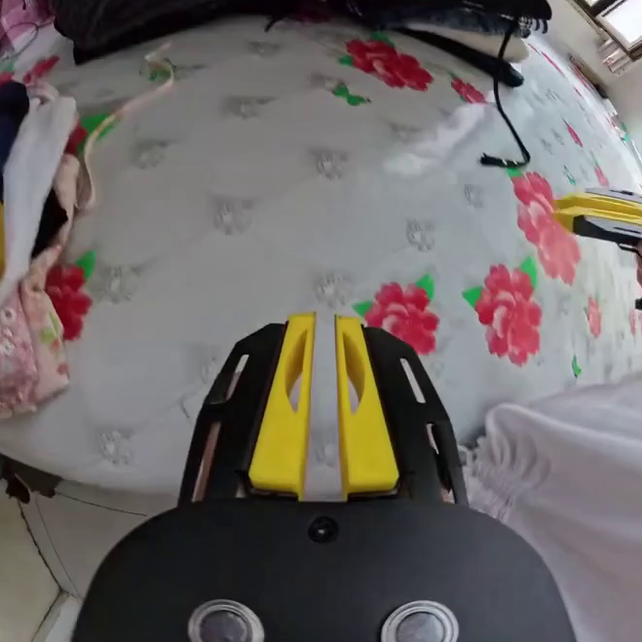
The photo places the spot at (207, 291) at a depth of 235 mm.
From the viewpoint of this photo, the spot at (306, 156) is 271 mm away.
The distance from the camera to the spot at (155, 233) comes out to 228 mm.
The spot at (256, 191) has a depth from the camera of 255 mm.
